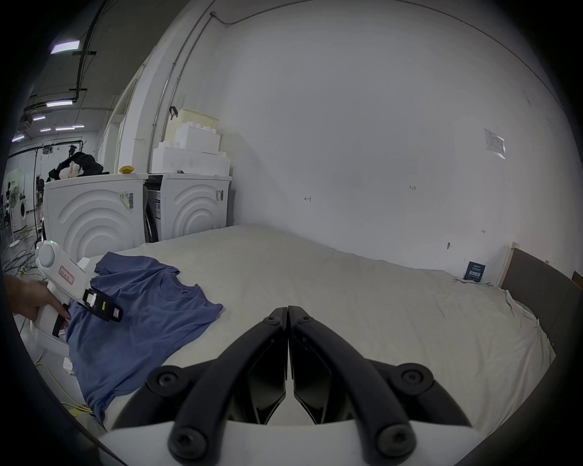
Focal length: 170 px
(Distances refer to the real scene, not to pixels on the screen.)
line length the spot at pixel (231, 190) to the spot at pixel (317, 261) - 991 mm.
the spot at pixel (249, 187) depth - 1297 mm.
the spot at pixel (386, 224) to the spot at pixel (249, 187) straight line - 1019 mm.
